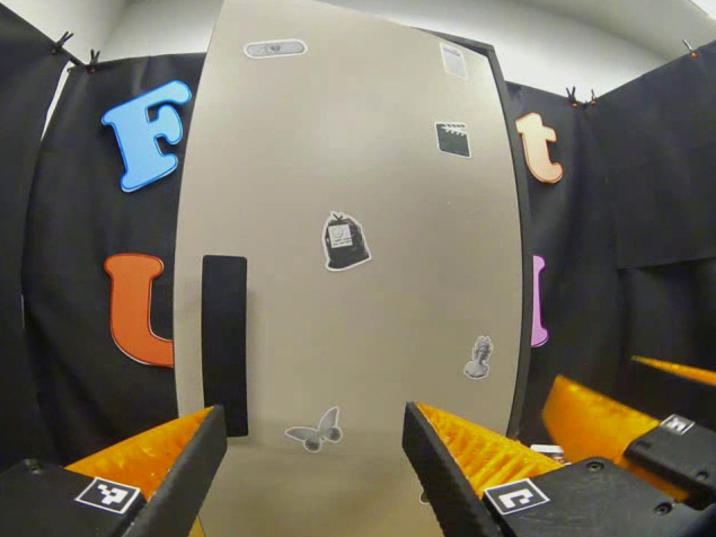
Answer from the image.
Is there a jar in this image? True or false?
False
How far off is the spot at (118, 430) from the spot at (336, 329)? Report lengths in cm.
76.1
how far is the spot at (53, 222) from the spot at (283, 197) in real life
Report lengths in cm.
76.1
Is the cabinet door seen at (352, 292) nearer the camera than the spot at (520, 217), or is it the reverse?
cabinet door seen at (352, 292)
Say the depth of the butterfly. Report lengths in cm.
25.6
